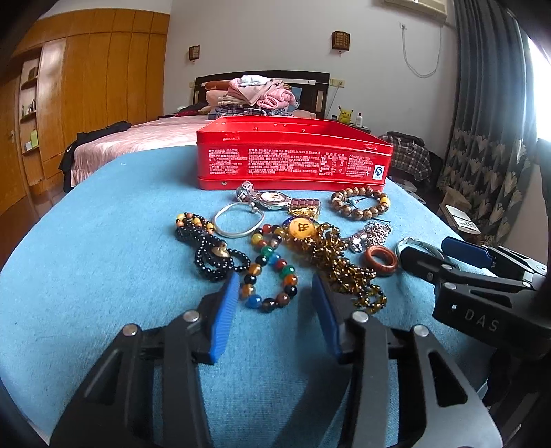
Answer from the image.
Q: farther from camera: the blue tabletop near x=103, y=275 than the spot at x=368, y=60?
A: No.
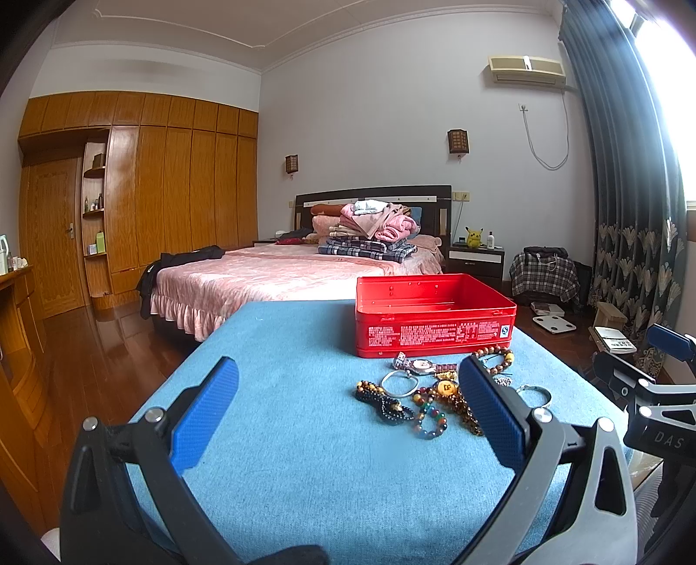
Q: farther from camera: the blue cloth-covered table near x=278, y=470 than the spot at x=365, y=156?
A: No.
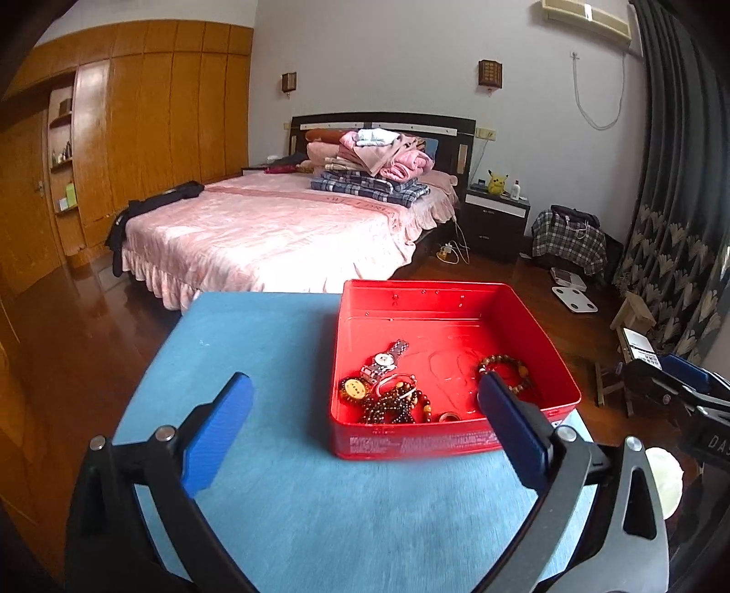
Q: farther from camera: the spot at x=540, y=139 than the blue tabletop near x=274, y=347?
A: Yes.
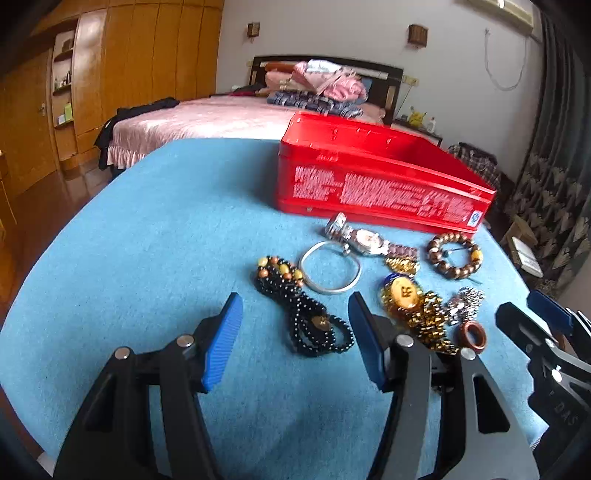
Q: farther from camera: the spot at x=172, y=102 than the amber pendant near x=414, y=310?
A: Yes.
